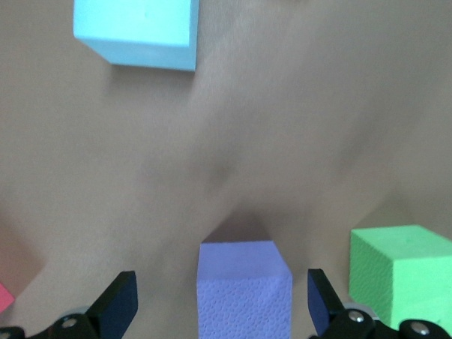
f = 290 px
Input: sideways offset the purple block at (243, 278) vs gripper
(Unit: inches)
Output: Right 0.5 inches.
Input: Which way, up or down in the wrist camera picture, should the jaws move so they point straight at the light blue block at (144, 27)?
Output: Up.
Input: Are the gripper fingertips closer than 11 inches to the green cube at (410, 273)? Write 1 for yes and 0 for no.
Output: 1
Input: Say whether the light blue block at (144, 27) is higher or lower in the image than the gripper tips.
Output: Higher.
